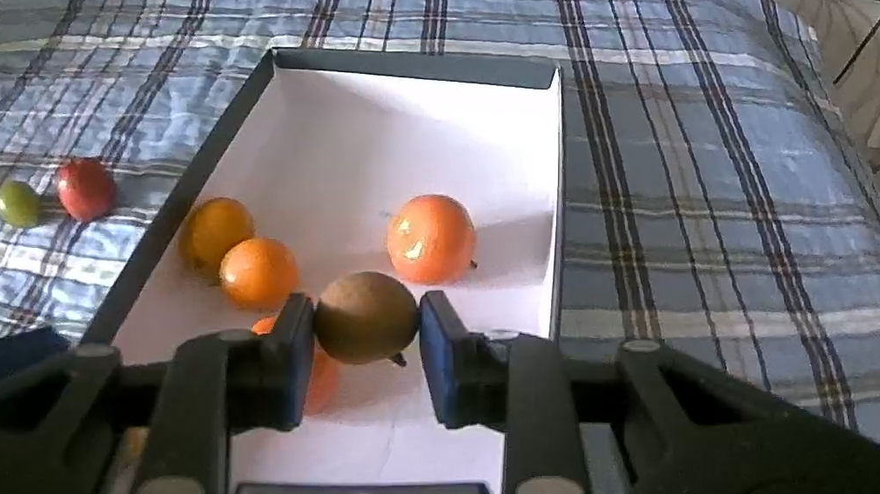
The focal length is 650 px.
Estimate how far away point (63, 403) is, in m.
0.07
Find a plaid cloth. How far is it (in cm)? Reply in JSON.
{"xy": [731, 225], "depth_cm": 29.6}
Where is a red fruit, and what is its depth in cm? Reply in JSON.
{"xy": [83, 183], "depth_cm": 33.0}
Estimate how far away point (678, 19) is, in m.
0.43
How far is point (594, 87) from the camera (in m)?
0.39
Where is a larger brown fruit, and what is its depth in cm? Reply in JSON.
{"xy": [368, 316], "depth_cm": 13.4}
